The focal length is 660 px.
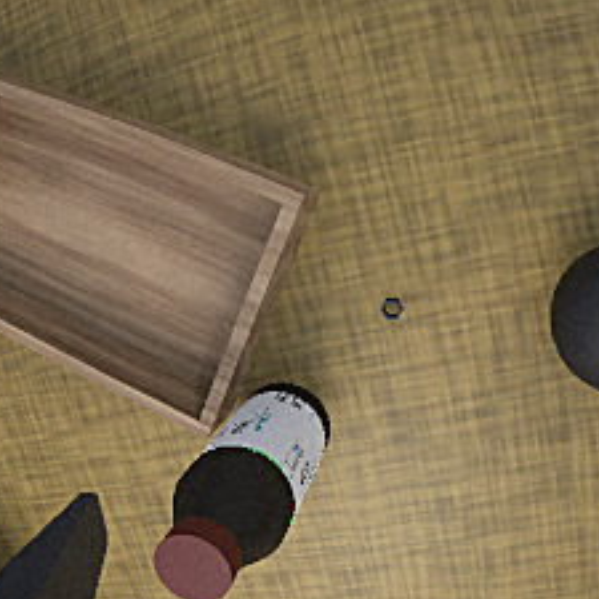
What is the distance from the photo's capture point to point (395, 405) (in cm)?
33.4

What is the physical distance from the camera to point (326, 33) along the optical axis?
30.4 cm

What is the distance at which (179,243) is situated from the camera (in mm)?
339

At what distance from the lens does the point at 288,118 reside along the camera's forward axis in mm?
317

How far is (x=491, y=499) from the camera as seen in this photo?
1.089ft

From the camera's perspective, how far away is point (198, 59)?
1.050 feet

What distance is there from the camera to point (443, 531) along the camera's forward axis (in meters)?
0.34
